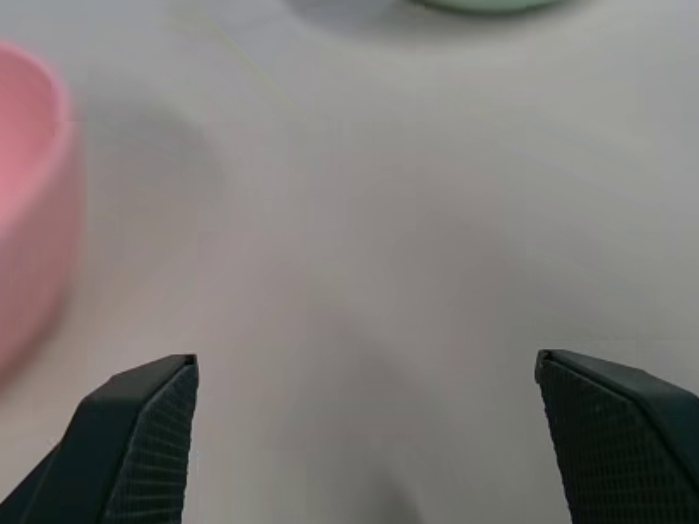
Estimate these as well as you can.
Prompt: How far is the point at (96, 483) from me, looking through this camera? I need it in cm. Round it.
Response: roughly 6 centimetres

Prompt: Judging from the image, how far is the point at (96, 483) from the point at (667, 485)? I need it in cm. Round it.
Response: roughly 6 centimetres

Prompt: Tell me how far into the scene the point at (119, 461) sits, measured from the camera. I need it in cm. Round it.
Response: roughly 7 centimetres

Prompt: Tell me how far into the scene the point at (663, 406) sits, measured from the camera. I need it in cm. Round it.
Response: roughly 8 centimetres

Prompt: Find the depth of the point at (658, 427). I need it in cm. Round it.
Response: roughly 7 centimetres

Prompt: Relative to the point at (667, 485), how far back does the point at (394, 519) sit? I need it in cm. Round it.
Response: roughly 8 centimetres

